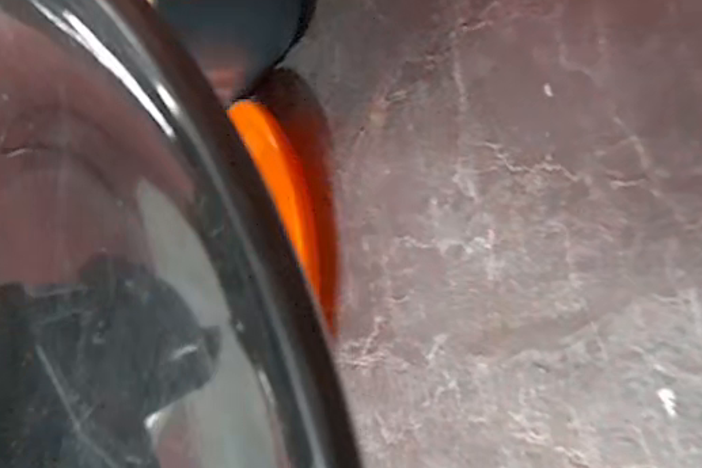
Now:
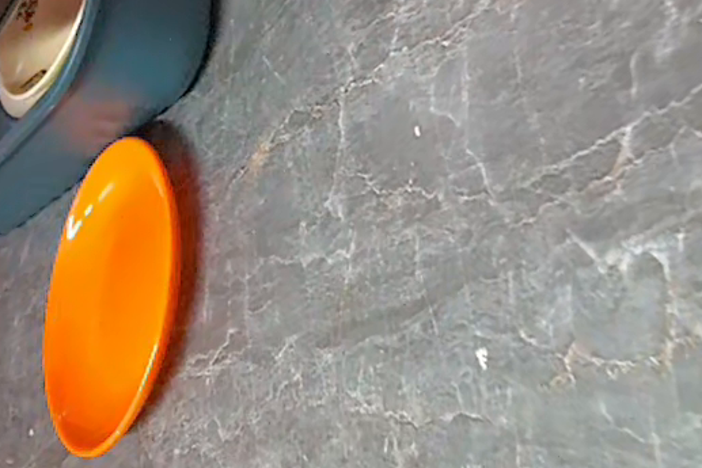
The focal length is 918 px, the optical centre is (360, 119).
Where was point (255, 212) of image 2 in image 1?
[382, 183]
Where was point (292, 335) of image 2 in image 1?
[440, 334]
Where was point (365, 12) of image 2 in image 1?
out of view
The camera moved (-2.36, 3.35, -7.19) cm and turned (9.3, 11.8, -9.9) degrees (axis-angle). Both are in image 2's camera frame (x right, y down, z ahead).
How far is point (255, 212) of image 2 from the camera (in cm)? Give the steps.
Same point in image 1: (382, 183)
Lens distortion: small
Without the rotation = (382, 183) rotated by (-9.3, -11.8, 9.9) degrees = (164, 324)
Parallax in y = 324 - 212 = 112 px
Pixels from centre = 324 - 119 = 205 px
Depth = (focal length · move down - pixels from centre · move ahead) / parallax = (918 · 3.35 - 205 · (-7.19)) / 112 = (3075.3 - (-1473.95)) / 112 = 4549.25 / 112 = 40.6 cm
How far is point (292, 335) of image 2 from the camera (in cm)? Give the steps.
Same point in image 1: (440, 334)
Lens distortion: small, but non-square pixels can throw off triangulation
Depth ≈ 35.7 cm
